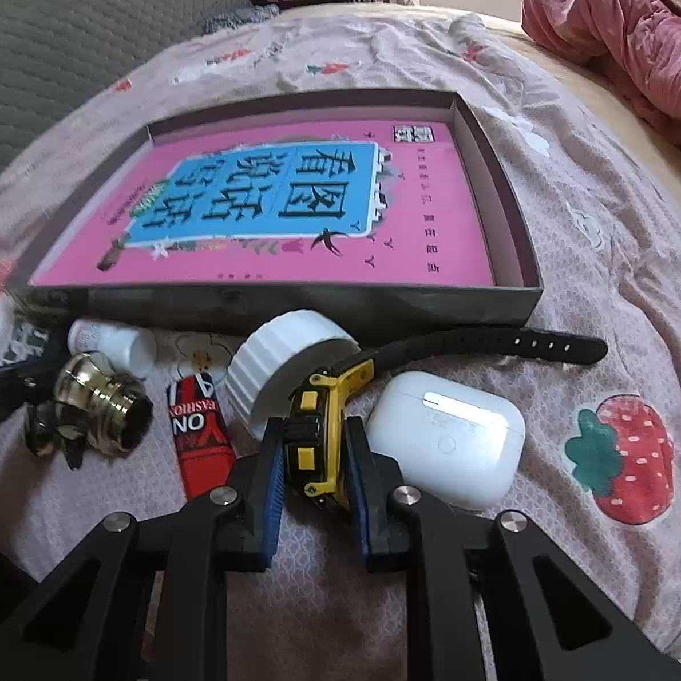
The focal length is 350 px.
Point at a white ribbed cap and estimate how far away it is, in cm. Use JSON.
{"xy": [296, 343], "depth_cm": 11.1}
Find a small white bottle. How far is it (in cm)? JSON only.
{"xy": [130, 348], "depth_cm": 14.6}
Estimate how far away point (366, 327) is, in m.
0.135
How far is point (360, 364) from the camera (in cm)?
12.4
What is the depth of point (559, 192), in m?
0.176
